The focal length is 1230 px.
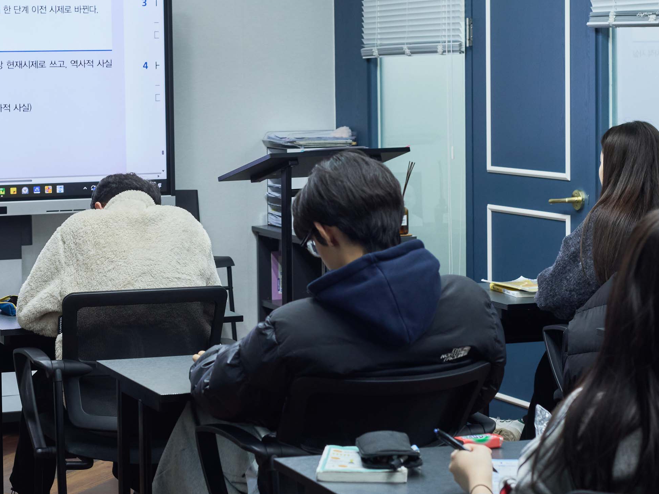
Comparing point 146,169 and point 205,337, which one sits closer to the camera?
point 205,337

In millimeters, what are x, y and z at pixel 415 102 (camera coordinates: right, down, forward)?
(380, -644, 5509)

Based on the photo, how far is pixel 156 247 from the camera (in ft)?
10.9

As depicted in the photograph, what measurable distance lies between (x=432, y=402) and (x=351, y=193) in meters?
0.42

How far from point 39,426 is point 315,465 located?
152 cm

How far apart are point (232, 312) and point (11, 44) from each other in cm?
149

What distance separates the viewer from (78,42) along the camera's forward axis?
203 inches

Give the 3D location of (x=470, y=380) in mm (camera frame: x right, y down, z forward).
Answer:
(260, 246, 2311)

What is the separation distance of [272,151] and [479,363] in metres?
3.61

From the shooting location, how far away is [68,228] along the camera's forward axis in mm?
3250

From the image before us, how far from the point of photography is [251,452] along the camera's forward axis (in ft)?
7.75

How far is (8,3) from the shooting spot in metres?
5.01

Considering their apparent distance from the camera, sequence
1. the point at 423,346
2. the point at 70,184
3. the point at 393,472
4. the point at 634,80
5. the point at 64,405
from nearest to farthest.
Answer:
the point at 393,472
the point at 423,346
the point at 64,405
the point at 634,80
the point at 70,184

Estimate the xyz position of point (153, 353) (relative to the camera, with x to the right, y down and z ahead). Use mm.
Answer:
(-460, 279, 3207)

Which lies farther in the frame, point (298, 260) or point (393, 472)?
point (298, 260)

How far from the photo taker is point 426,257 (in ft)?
7.57

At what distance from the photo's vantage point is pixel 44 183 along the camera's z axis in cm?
514

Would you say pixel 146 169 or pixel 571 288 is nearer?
pixel 571 288

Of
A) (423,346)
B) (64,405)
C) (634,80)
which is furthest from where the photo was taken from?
(634,80)

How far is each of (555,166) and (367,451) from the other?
9.73ft

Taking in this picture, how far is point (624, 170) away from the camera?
3505 millimetres

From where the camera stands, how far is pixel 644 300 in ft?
5.09

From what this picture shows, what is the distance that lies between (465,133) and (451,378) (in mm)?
3031
